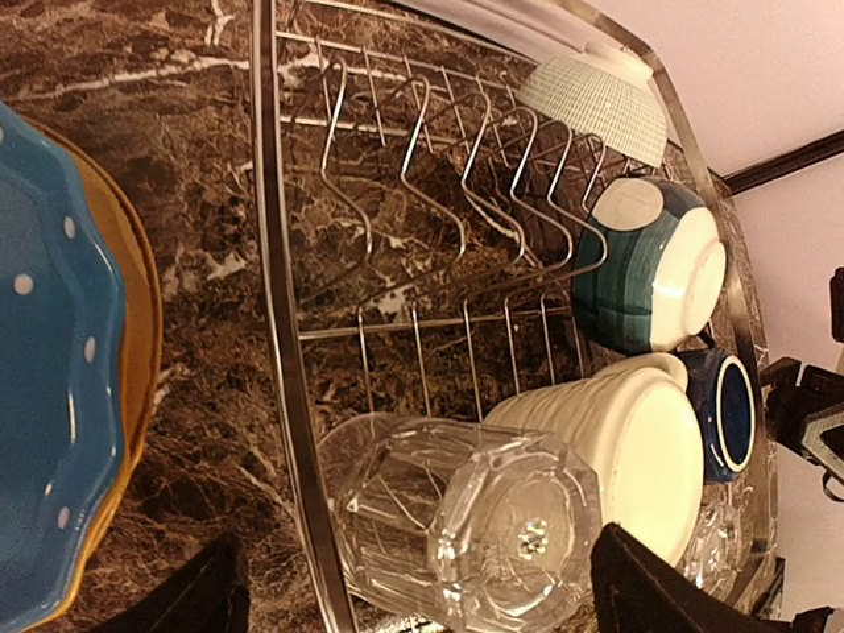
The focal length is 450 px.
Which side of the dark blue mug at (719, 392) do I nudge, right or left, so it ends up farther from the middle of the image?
Left
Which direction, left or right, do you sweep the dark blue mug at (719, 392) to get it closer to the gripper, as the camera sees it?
Left
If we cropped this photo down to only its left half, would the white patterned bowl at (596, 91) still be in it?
No
